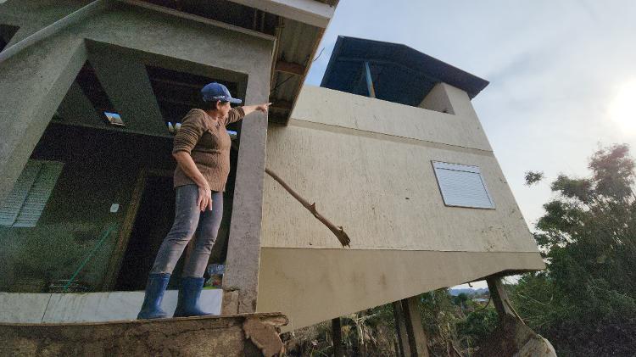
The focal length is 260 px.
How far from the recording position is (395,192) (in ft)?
17.5

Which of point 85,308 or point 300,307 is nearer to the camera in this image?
point 85,308

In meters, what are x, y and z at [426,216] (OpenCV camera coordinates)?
(2.19, 0.77, 5.27)

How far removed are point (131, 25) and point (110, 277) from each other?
144 inches

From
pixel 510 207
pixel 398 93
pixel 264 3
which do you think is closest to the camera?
pixel 264 3

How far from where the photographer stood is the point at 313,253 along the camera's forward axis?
4172 mm

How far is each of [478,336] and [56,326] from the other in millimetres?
15261

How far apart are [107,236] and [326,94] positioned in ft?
16.7

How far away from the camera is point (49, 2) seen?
2.77 metres

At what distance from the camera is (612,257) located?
1221 centimetres

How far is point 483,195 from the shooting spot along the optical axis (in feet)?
19.8

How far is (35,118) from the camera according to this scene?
2.13 metres

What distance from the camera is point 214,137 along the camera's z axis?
80.7 inches

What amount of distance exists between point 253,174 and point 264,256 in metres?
1.91

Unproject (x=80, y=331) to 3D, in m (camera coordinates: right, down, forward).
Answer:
(-1.05, 0.68, 1.17)

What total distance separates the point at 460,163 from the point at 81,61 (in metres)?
7.03

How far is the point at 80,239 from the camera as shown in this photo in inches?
168

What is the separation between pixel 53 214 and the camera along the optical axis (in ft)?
14.2

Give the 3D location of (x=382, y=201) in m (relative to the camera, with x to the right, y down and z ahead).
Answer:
(1.25, 0.45, 5.12)

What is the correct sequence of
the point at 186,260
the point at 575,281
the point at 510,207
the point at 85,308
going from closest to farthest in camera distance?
the point at 186,260 < the point at 85,308 < the point at 510,207 < the point at 575,281

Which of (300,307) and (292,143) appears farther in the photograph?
(292,143)

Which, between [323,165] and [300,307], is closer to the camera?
[300,307]

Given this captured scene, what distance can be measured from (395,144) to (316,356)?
8553 millimetres
